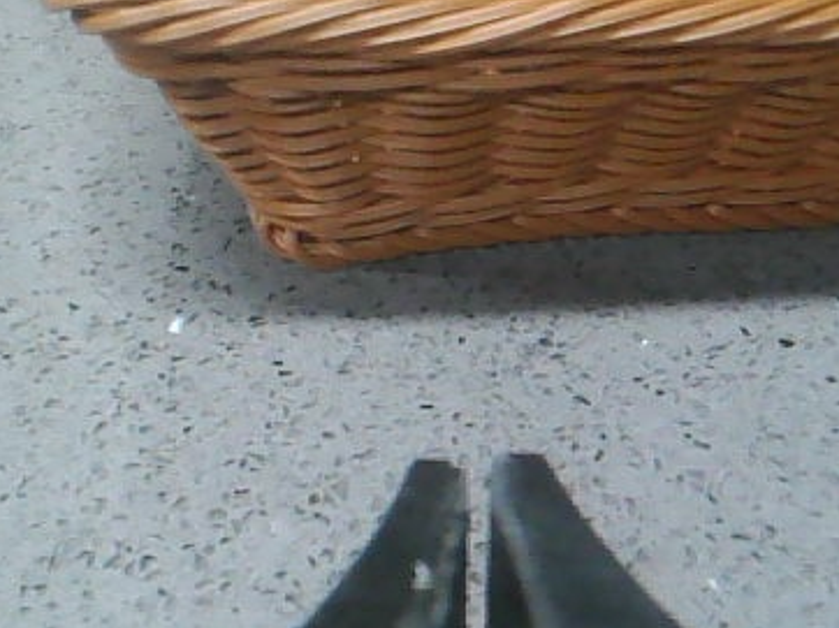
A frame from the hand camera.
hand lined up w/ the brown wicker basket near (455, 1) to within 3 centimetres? no
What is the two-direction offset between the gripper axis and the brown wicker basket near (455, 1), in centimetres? 0.1 centimetres to the left and 5.0 centimetres up
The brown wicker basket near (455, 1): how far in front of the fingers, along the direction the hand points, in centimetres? approx. 7.5 centimetres
